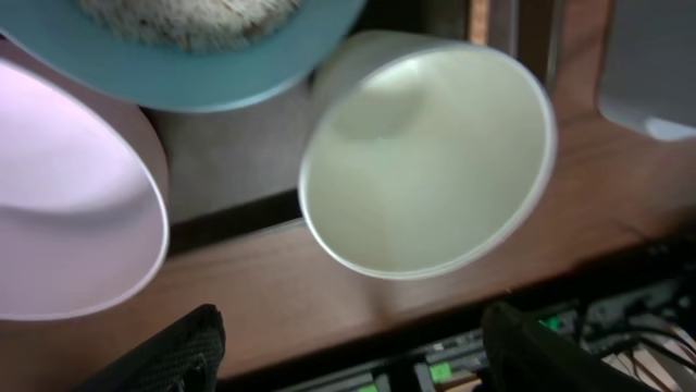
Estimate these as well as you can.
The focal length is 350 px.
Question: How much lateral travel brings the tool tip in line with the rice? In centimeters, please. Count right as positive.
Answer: -5.5

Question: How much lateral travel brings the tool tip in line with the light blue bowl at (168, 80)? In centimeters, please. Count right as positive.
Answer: -6.3

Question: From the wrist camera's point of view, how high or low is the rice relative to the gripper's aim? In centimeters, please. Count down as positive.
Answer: -7.2

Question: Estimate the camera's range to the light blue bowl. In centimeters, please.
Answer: 12.2

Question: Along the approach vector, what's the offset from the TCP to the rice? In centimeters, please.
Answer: 7.4

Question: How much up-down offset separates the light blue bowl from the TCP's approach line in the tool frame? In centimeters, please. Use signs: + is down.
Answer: -5.5

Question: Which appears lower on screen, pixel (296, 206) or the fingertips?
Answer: the fingertips

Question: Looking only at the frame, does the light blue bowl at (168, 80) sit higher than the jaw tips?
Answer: yes

